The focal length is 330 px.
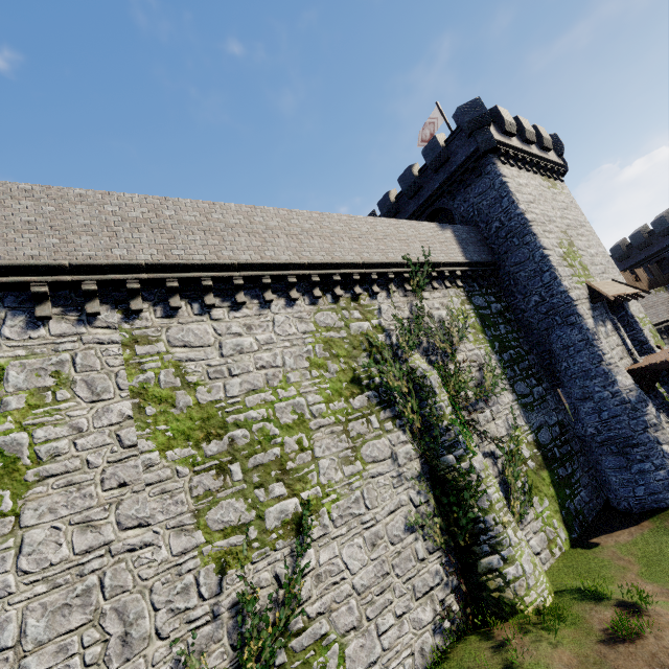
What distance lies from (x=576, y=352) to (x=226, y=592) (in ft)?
59.8

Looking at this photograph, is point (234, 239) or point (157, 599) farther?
point (234, 239)

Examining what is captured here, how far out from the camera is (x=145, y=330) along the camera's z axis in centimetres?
938

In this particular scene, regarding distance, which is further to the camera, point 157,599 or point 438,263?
point 438,263

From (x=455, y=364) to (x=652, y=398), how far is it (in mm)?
12583

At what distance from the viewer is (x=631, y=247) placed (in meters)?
35.9

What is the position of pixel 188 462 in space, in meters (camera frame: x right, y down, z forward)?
(-3.76, 3.30, 8.63)

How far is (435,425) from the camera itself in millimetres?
12586

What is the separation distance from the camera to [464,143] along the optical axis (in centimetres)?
2034

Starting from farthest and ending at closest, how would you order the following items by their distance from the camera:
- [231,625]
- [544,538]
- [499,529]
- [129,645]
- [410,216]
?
[410,216]
[544,538]
[499,529]
[231,625]
[129,645]

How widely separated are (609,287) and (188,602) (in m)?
24.3

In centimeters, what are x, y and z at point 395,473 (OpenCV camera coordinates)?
(211, 477, 1152)

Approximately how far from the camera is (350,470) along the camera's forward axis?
35.2 ft

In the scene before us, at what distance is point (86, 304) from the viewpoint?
8781mm

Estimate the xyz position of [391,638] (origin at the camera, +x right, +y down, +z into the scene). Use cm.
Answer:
(159, 850, 936)

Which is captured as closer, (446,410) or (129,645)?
(129,645)

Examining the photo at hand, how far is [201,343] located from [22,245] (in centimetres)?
480

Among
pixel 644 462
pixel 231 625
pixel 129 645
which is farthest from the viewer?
pixel 644 462

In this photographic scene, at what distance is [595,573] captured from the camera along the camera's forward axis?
12453mm

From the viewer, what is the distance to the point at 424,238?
1727cm

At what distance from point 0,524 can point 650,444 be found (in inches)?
881

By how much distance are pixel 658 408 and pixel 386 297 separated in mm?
16331

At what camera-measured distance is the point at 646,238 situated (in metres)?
33.9
